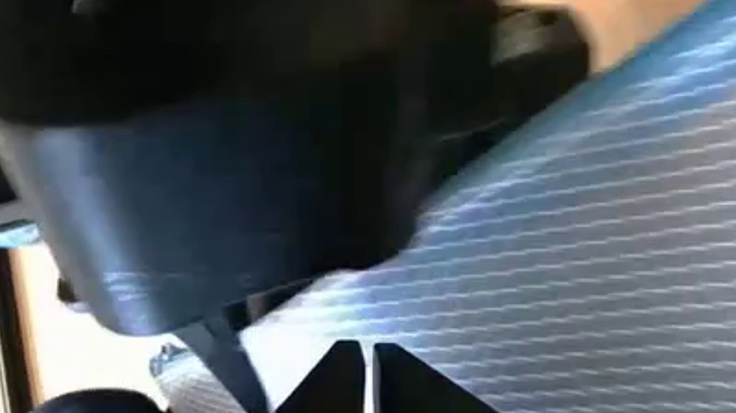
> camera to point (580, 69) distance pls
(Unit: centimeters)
15.6 cm
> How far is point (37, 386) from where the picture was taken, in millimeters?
520 mm
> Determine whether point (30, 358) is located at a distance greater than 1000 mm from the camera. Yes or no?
No
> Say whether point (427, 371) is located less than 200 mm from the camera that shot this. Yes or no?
Yes
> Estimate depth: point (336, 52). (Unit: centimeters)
7.9 cm
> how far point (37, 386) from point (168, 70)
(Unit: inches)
22.0 in
